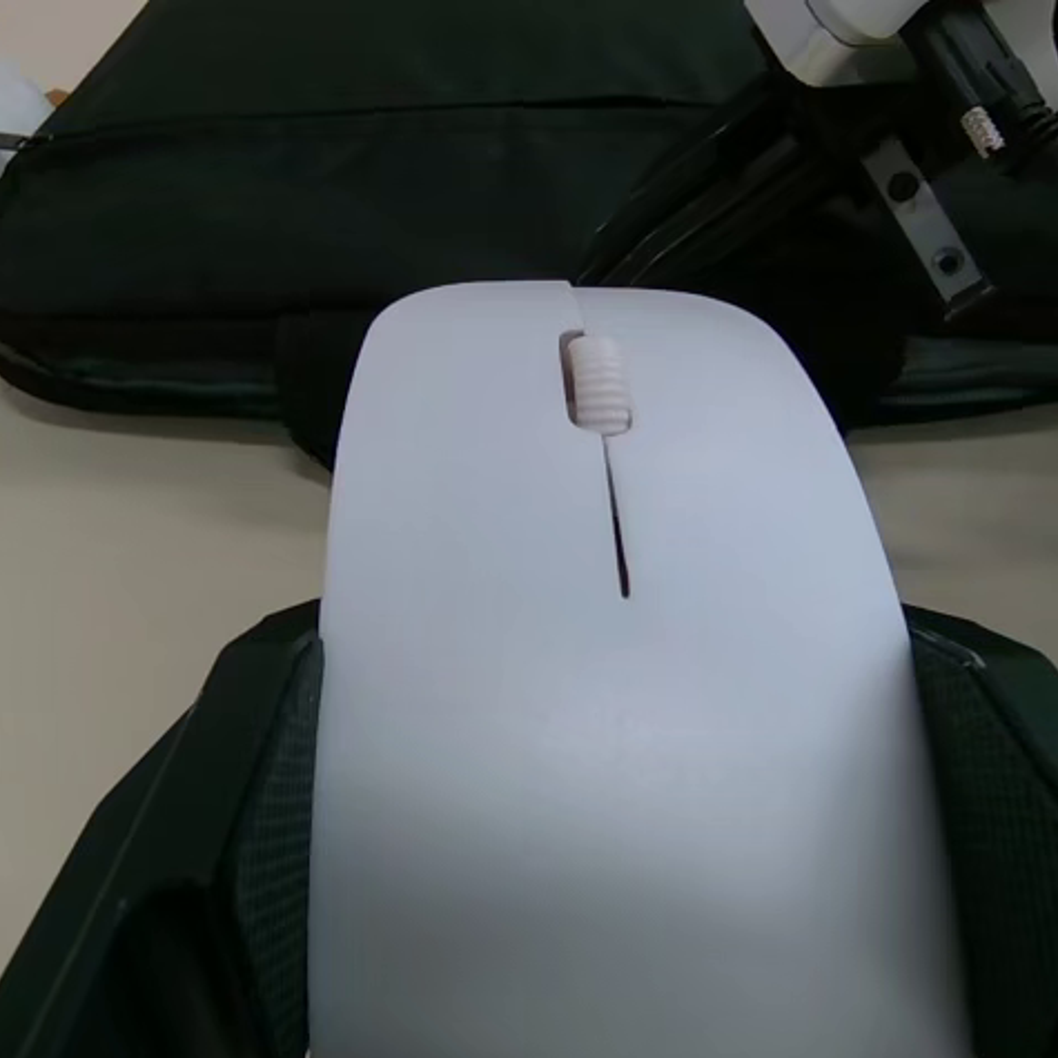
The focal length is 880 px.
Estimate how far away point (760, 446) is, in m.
0.091
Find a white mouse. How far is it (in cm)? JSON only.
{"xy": [624, 834], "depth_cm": 6.9}
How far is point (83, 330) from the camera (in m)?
0.244
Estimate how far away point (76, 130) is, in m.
0.275
